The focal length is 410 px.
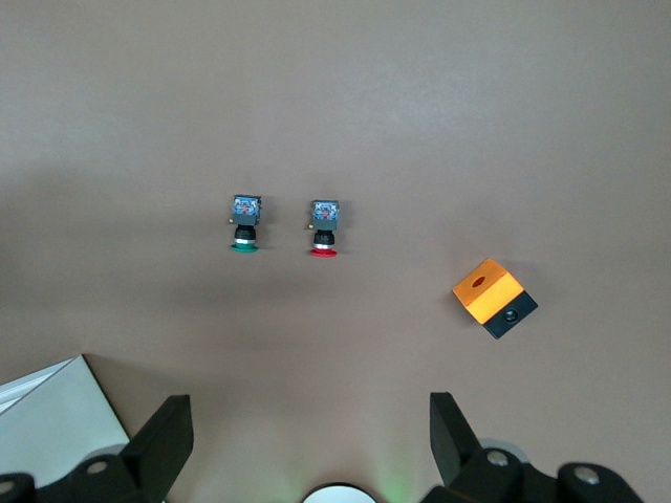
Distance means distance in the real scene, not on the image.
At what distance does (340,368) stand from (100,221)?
422 mm

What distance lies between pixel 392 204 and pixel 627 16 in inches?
14.63

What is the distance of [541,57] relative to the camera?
519mm

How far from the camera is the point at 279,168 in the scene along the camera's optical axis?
564mm

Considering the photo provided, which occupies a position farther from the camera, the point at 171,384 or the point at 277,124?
the point at 171,384

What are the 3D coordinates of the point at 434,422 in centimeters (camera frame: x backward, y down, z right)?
(-14.1, 5.9, 3.4)

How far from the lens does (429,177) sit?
0.56 m

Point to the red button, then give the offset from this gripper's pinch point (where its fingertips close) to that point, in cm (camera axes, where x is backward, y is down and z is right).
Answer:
[324,230], offset (-40.0, -9.2, -0.8)

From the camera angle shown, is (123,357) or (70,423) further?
(123,357)

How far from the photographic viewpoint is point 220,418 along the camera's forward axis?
66.7 cm

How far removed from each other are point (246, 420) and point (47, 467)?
26.9 cm

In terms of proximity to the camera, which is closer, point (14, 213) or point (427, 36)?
point (427, 36)

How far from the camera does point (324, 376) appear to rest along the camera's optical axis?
644mm

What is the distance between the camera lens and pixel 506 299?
0.52m

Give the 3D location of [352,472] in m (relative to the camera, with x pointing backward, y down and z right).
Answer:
(-0.689, 0.374, 0.026)

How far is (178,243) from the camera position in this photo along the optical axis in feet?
1.95

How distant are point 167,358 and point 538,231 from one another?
0.59m

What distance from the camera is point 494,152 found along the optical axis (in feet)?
1.81

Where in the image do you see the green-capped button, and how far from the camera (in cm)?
[244, 223], 55.7 cm
